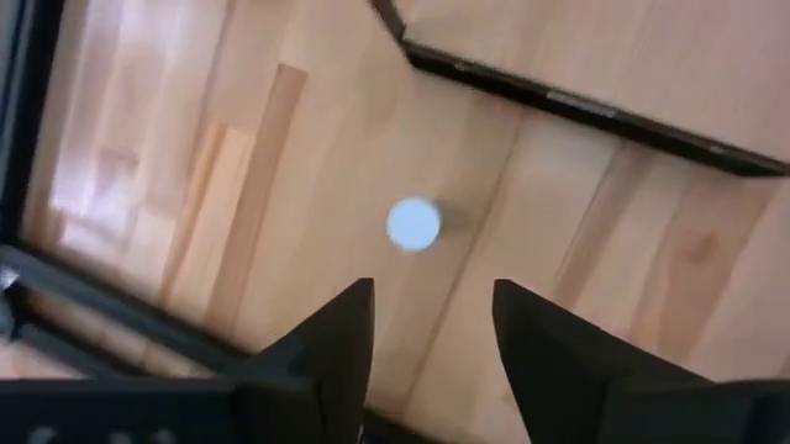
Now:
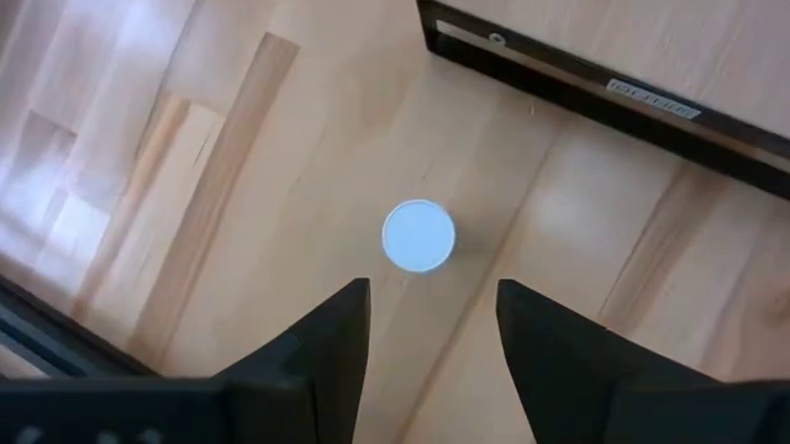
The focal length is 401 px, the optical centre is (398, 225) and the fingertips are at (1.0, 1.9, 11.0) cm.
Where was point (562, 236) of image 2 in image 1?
[529, 209]
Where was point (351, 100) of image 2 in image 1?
[353, 112]
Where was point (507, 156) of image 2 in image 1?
[482, 147]
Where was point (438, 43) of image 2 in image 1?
[417, 60]
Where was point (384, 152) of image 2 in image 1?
[383, 153]
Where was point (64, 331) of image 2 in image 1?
[155, 310]
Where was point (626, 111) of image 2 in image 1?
[569, 107]
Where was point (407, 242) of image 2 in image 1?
[404, 232]
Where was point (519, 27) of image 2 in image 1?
[475, 55]
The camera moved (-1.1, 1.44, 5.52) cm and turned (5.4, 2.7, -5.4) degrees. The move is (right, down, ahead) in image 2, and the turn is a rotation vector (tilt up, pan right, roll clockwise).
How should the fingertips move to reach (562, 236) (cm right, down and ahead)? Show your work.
Same point in image 1: (529, 209)
Lens distortion: small
Corrected for the turn = (529, 209) rotated by (-5.4, -2.7, 5.4) degrees = (508, 258)
Parallax in x = 508 − 562 = -54 px
Pixels from centre = 508 − 398 = 110 px
Depth = (focal length × move right − pixels from centre × move ahead) ÷ parallax = (401 × (-1.1) − 110 × 5.52) ÷ (-54) = (-441.1 − 607.2) ÷ (-54) = -1048.3 ÷ (-54) = 19.4 cm
Right of the camera = (x − centre x) × depth ÷ focal length = (562 − 398) × 19.4 ÷ 401 = 7.9 cm
Down from the camera = (y − centre y) × depth ÷ focal length = (236 − 225) × 19.4 ÷ 401 = 0.5 cm
From the fingertips = (right, down, depth) − fingertips = (7.9, 0.5, 19.4) − (1.0, 1.9, 11.0) = (6.9, -1.4, 8.4) cm
Between the fingers? no
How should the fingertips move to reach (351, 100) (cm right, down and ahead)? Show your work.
Same point in image 1: (353, 112)
Lens distortion: small
Corrected for the turn = (353, 112) rotated by (-5.4, -2.7, 5.4) degrees = (344, 147)
Parallax in y = 147 − 100 = 47 px
Pixels from centre = 147 − 225 = -78 px
Depth = (focal length × move down − pixels from centre × move ahead) ÷ parallax = (401 × 1.44 − (-78) × 5.52) ÷ 47 = (577.44 − (-430.56)) ÷ 47 = 1008 ÷ 47 = 21.4 cm
Right of the camera = (x − centre x) × depth ÷ focal length = (351 − 398) × 21.4 ÷ 401 = -2.5 cm
Down from the camera = (y − centre y) × depth ÷ focal length = (100 − 225) × 21.4 ÷ 401 = -6.7 cm
From the fingertips = (right, down, depth) − fingertips = (-2.5, -6.7, 21.4) − (1.0, 1.9, 11.0) = (-3.5, -8.6, 10.4) cm
Between the fingers? no
